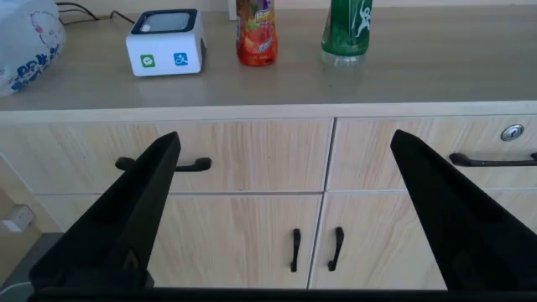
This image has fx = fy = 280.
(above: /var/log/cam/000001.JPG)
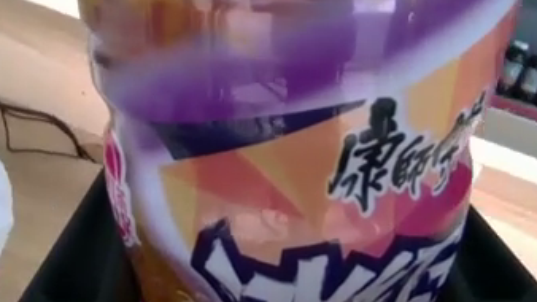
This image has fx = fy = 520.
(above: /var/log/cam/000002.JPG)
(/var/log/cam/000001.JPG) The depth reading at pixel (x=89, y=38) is 22 in.
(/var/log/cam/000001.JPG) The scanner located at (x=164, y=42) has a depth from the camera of 14 in.
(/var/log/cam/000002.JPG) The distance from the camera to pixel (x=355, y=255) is 3 in.
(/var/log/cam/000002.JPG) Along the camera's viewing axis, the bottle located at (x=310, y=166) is 3 in out.
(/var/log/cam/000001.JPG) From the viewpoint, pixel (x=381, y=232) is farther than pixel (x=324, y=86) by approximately 5 in.
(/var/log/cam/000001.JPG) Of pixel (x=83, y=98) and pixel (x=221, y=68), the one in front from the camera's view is pixel (x=83, y=98).
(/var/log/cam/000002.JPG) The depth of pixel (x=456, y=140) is 3 in.
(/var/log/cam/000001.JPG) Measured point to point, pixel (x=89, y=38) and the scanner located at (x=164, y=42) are 13 in apart.
